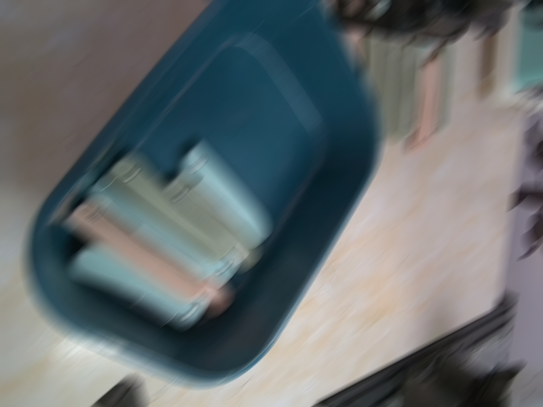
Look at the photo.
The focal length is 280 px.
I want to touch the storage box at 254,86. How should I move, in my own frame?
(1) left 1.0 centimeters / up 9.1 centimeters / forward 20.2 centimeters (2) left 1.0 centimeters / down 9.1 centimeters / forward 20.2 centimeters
(1) left 1.0 centimeters / up 9.1 centimeters / forward 20.2 centimeters
